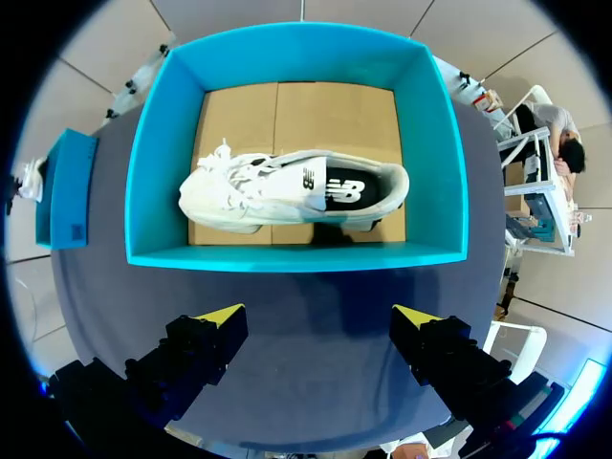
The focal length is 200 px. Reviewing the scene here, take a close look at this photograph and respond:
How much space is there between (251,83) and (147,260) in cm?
32.3

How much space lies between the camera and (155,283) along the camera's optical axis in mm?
282

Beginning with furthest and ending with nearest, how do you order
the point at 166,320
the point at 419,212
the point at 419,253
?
1. the point at 166,320
2. the point at 419,212
3. the point at 419,253

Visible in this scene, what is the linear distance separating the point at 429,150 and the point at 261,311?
1.133 ft

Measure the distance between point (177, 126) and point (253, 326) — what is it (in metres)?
0.34

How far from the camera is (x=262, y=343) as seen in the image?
0.991 feet

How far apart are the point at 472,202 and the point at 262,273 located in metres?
0.42

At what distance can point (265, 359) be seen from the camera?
11.96 inches

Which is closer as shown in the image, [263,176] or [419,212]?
[263,176]

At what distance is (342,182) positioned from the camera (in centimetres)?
24.8

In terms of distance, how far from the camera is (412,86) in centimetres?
22.5

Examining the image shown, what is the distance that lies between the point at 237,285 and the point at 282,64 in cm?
36.1

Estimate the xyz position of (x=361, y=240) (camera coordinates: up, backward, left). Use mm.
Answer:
(-8, -302, -65)

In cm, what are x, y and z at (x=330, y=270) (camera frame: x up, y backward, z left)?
(-2.8, -16.3, -0.9)

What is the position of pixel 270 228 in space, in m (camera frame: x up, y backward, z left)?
(0.011, -0.290, 0.072)

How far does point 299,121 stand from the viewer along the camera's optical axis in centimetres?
28.5

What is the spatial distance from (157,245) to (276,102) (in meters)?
0.28

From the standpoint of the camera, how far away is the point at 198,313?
0.29 m

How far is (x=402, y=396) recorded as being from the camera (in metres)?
0.33

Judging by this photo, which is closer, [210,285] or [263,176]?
[263,176]

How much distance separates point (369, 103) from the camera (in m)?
0.29

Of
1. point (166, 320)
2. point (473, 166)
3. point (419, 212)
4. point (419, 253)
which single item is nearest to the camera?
point (419, 253)
